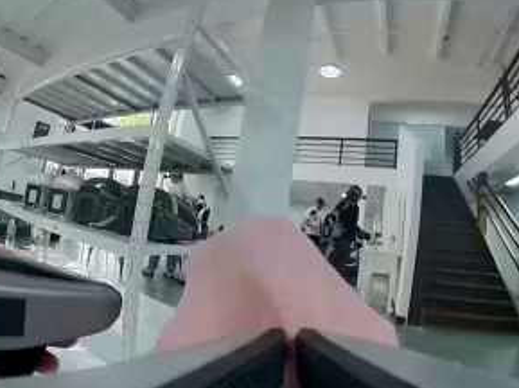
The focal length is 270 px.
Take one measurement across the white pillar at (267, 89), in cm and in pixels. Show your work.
Real span ≈ 28.5 cm
Edges: (247, 86), (302, 95)
Apparent span = √((302 − 247)² + (95 − 86)²) = 56 px
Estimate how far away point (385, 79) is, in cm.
602.9
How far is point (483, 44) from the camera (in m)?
4.491
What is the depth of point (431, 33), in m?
4.741
